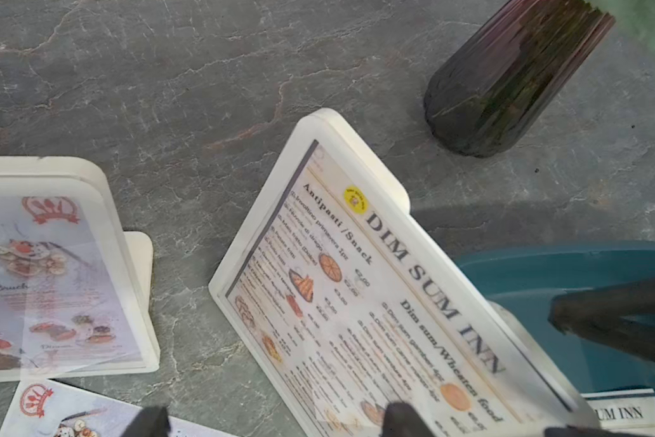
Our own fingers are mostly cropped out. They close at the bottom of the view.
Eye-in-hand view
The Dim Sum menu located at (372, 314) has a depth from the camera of 20.6 cm.
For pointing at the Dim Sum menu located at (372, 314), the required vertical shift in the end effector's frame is down.
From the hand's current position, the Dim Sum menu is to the right.
